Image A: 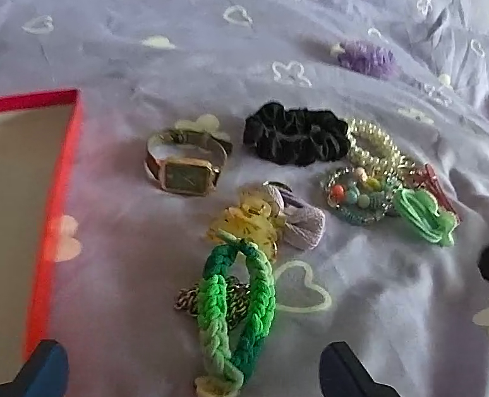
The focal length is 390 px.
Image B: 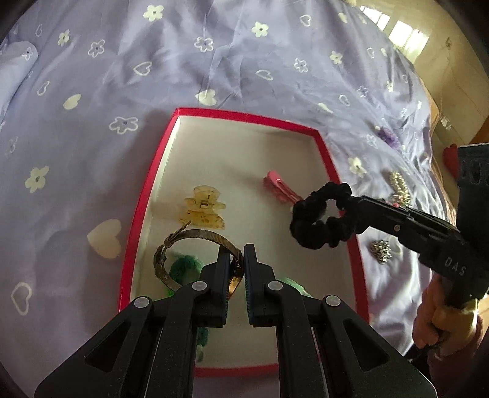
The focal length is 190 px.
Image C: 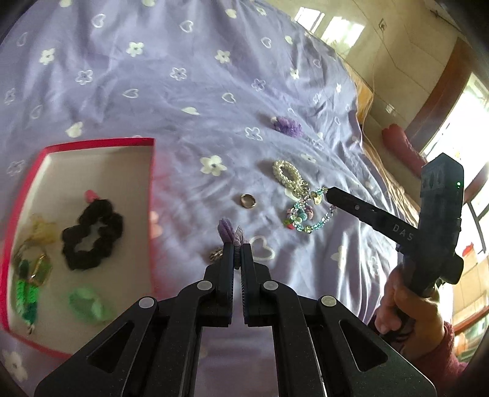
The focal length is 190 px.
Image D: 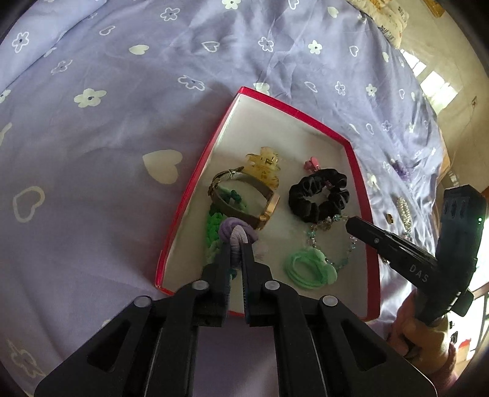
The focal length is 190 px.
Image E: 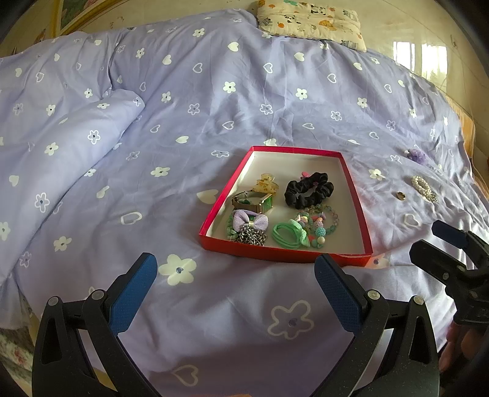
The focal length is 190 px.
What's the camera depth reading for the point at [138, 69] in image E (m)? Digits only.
0.525
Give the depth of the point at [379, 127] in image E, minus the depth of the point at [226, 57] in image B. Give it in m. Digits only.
0.184
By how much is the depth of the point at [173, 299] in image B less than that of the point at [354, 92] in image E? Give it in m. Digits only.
0.433
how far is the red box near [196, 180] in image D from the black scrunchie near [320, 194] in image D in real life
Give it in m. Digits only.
0.142
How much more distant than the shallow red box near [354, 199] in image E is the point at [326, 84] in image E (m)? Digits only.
0.262
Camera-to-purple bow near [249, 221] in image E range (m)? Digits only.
0.245
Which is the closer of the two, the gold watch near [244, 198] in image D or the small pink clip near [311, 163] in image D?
gold watch
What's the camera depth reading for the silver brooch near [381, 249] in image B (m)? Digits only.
0.194
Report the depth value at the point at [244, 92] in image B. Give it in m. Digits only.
0.297
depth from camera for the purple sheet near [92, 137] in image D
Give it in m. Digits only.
0.137
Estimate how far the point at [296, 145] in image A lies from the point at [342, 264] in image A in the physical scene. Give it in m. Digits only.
0.098
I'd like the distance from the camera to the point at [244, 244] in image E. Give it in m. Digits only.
0.206
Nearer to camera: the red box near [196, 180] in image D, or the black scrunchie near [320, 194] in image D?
red box
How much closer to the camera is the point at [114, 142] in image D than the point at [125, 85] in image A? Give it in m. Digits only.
0.182
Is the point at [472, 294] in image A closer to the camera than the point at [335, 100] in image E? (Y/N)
Y
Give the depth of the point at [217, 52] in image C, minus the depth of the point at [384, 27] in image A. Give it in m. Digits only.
-0.182
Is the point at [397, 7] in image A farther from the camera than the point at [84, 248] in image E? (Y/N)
Y
